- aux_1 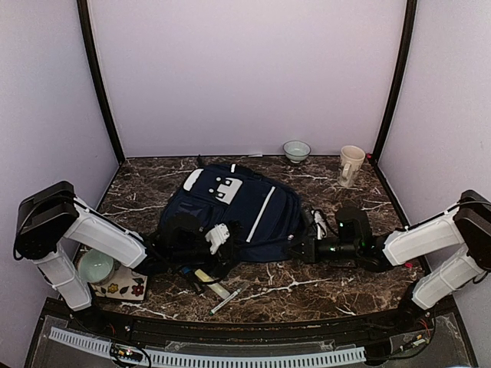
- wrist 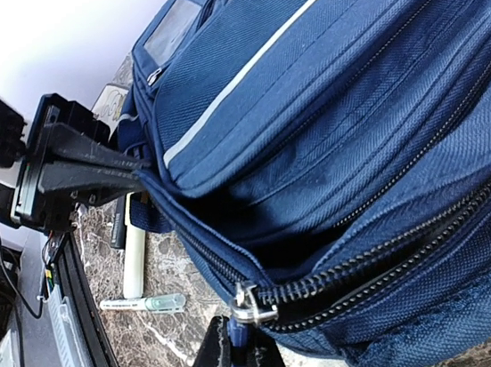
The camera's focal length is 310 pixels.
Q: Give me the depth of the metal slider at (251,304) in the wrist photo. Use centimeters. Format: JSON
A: {"answer_cm": 7.7}
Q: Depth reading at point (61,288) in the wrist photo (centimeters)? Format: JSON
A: {"answer_cm": 39.3}
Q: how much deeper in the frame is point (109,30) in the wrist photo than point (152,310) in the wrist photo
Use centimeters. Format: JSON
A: {"answer_cm": 37.3}
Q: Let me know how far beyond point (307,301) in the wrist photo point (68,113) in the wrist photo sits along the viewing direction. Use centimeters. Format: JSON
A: {"answer_cm": 13.0}
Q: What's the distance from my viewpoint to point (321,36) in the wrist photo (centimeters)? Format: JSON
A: {"answer_cm": 10.8}
